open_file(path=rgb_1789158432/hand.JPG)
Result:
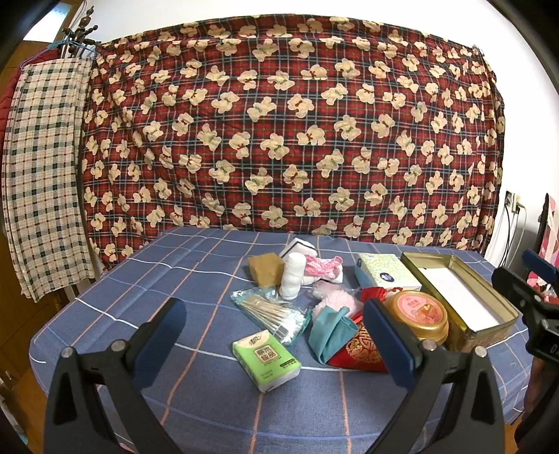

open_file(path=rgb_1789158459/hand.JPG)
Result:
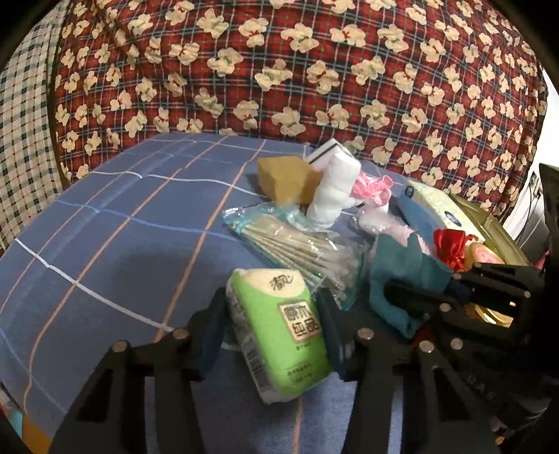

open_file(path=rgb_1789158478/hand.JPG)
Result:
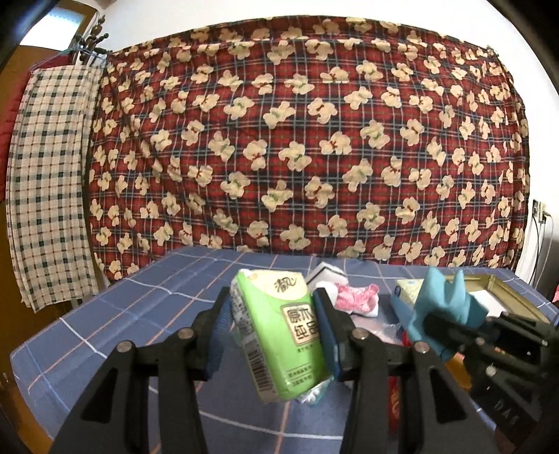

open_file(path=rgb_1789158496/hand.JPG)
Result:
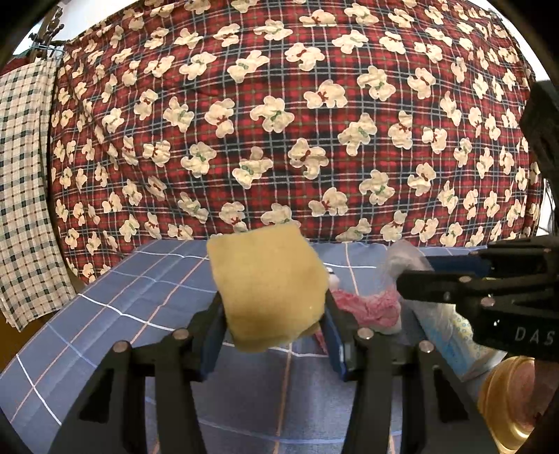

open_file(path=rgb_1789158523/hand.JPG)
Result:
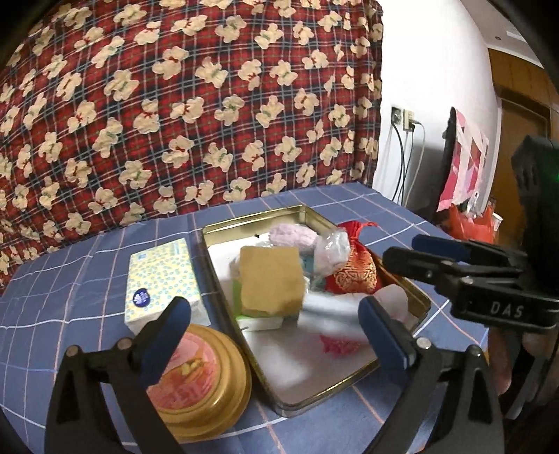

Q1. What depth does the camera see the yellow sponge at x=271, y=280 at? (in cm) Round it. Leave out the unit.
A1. 19

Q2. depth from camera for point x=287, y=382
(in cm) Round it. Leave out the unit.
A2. 17

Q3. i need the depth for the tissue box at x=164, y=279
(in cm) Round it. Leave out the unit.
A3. 22

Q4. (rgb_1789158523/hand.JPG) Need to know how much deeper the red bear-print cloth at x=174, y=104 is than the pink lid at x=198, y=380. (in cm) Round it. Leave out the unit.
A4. 22

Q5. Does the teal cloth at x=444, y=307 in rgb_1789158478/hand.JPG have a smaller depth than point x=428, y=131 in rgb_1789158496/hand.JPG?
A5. yes

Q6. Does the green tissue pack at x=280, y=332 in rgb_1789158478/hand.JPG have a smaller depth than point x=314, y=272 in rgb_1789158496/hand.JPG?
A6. yes

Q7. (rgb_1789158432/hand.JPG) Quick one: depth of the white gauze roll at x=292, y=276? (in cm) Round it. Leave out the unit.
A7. 33

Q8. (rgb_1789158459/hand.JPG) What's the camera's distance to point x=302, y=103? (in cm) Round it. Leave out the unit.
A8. 39

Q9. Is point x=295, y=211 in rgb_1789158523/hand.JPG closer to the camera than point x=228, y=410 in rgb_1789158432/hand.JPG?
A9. no

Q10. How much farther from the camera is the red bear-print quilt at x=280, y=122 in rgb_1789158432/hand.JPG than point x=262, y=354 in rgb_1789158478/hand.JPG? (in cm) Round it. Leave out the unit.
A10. 43

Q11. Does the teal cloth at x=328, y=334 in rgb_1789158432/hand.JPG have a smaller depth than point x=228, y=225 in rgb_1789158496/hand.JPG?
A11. yes

